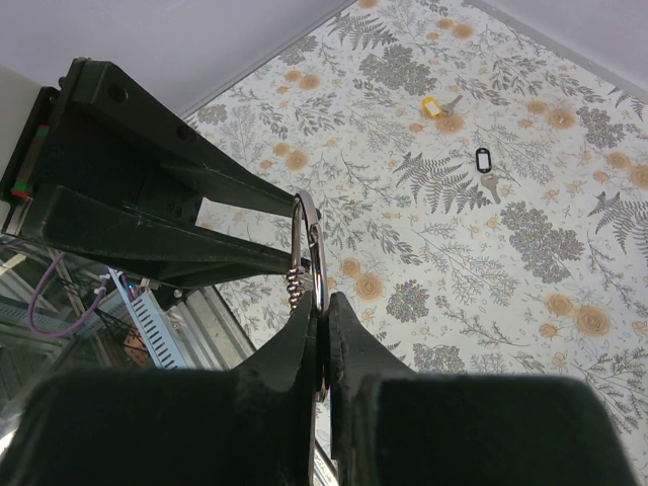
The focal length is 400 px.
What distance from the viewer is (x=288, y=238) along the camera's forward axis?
629 mm

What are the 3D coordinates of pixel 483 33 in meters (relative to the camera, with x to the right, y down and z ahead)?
(0.290, -0.397, 0.729)

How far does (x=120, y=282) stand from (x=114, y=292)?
22mm

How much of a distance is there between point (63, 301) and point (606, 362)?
0.829 metres

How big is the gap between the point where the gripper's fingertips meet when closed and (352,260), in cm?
44.6

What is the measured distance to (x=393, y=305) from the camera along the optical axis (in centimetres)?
55.6

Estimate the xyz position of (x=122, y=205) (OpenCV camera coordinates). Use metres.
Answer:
(-0.096, -0.020, 0.185)

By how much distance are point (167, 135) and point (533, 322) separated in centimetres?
50.1

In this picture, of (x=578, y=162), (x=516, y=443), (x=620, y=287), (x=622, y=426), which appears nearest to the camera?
(x=516, y=443)

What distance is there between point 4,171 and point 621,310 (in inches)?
24.34

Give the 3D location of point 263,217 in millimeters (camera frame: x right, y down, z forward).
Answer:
(-105, -50, 653)

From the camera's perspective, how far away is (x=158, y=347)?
0.593m

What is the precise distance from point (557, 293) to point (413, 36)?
541 mm

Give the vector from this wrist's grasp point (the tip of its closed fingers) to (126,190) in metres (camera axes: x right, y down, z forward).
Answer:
(-0.094, -0.045, 0.036)

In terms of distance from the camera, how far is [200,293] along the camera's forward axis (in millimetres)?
619

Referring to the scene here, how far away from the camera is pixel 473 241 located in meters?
0.572

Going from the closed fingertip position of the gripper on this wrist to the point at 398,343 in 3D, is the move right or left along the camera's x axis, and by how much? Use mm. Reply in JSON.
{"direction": "right", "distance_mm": 96}

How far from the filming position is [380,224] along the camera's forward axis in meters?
0.610

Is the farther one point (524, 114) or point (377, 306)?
point (524, 114)

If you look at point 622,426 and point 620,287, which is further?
point 620,287

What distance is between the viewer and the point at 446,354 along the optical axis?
51.6 cm

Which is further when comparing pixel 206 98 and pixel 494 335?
pixel 206 98

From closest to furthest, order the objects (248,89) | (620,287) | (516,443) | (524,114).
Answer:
(516,443)
(620,287)
(524,114)
(248,89)

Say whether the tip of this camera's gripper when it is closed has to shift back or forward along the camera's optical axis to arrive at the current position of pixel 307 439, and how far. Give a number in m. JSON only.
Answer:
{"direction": "back", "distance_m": 0.092}

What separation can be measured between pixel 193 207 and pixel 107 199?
0.201 ft

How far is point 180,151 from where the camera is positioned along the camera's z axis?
0.181 meters

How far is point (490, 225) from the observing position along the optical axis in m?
0.577
